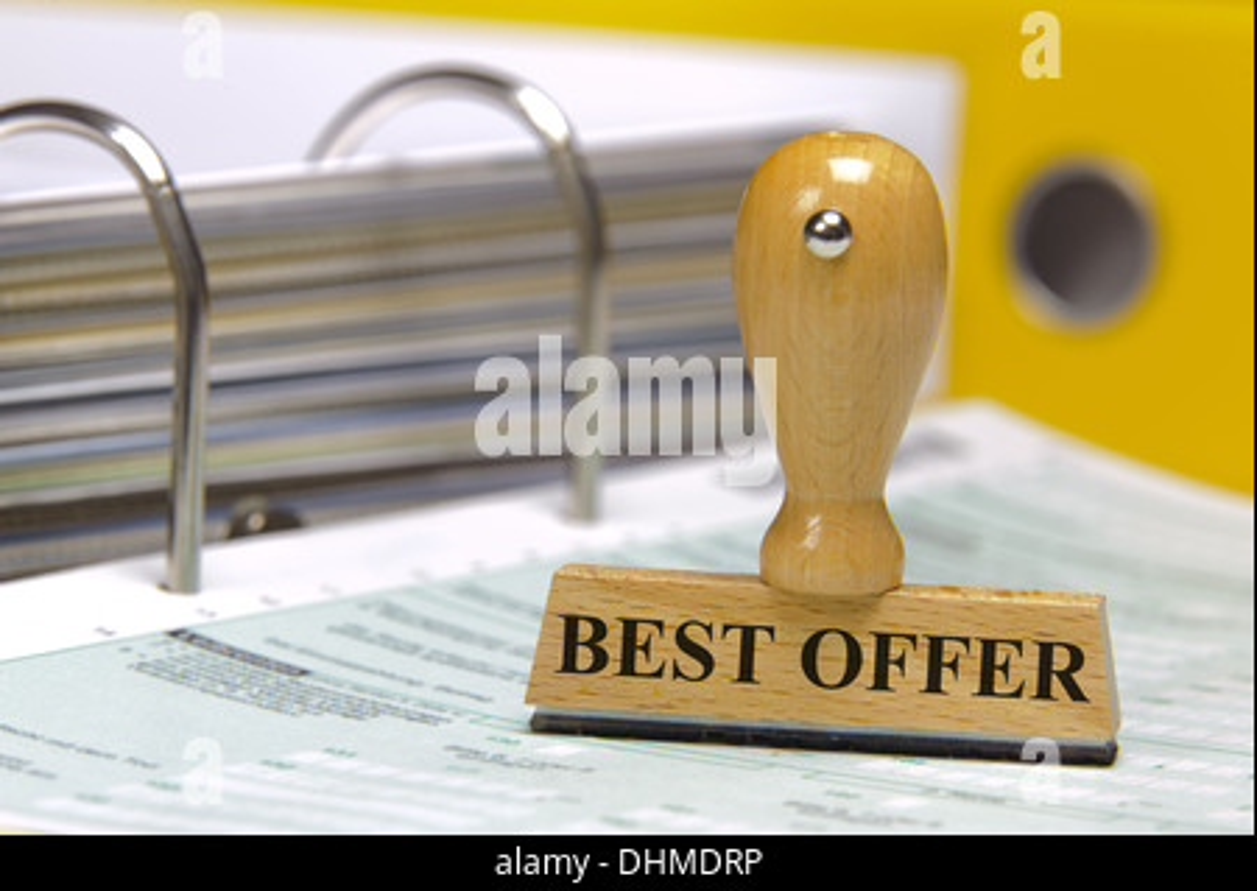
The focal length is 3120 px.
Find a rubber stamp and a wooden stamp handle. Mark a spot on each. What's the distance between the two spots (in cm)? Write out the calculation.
Rubber stamp: at (831, 526), depth ≈ 39.9 cm
Wooden stamp handle: at (839, 347), depth ≈ 38.6 cm
Difference in the image plane ≈ 2.2 cm
Depth difference = 39.9 - 38.6 = 1.3 cm
Straight-line distance = √(difference in the image plane² + depth difference²) = √(2.2² + 1.3²) = 2.6 cm
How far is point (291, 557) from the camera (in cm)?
49.1
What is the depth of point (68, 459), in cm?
49.9
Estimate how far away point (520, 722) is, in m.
0.41
